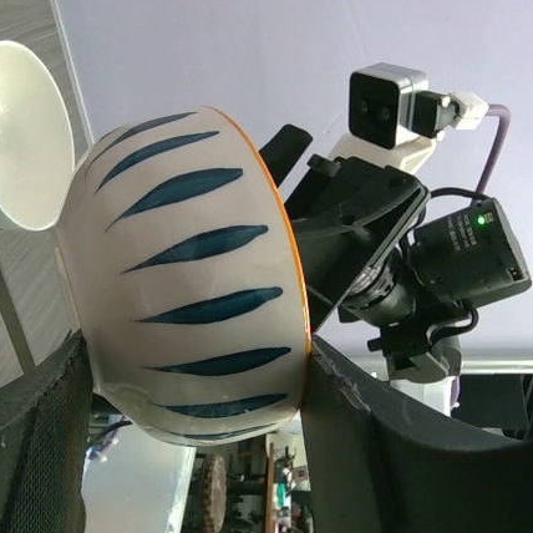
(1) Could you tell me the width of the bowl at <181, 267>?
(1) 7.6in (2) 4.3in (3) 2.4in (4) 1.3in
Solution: 3
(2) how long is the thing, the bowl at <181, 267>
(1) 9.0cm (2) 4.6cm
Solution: 1
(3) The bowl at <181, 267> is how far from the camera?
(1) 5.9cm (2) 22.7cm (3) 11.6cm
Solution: 3
